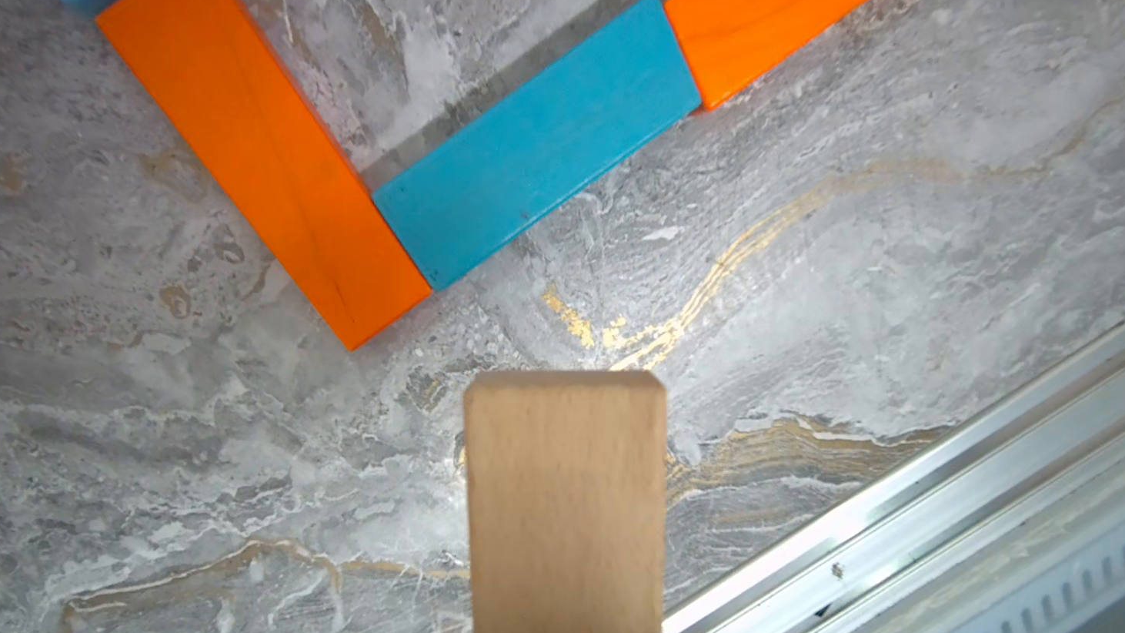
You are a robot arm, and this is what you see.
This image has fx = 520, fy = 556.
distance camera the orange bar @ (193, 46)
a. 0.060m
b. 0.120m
b. 0.120m
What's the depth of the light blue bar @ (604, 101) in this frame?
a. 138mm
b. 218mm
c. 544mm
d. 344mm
a. 138mm
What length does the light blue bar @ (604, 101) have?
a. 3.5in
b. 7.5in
a. 3.5in
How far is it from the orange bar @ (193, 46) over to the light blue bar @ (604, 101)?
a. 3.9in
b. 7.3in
a. 3.9in
